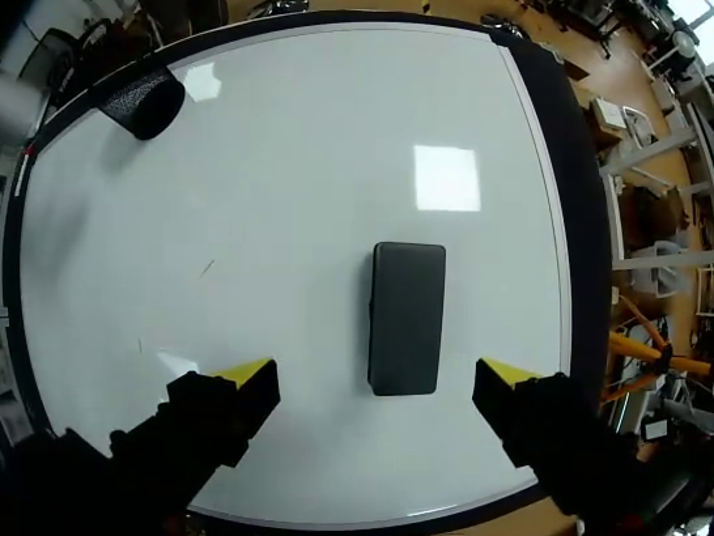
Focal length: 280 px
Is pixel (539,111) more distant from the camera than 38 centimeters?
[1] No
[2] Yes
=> [1] No
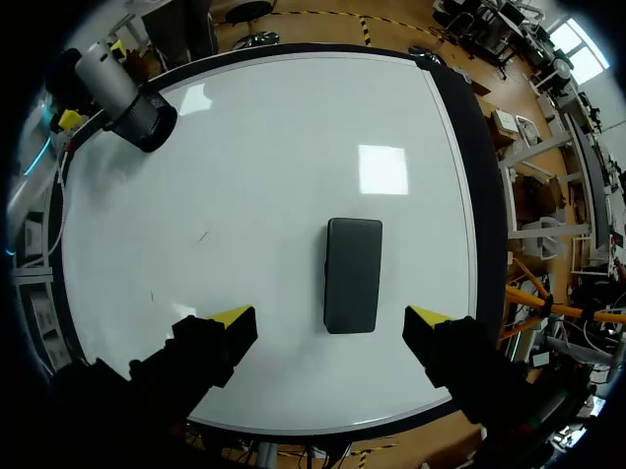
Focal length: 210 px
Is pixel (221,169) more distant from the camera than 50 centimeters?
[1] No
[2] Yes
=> [1] No
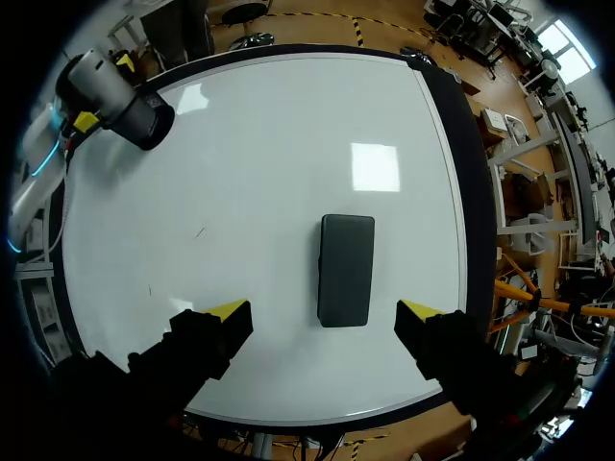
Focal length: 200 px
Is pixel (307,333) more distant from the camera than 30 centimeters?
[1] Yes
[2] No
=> [2] No
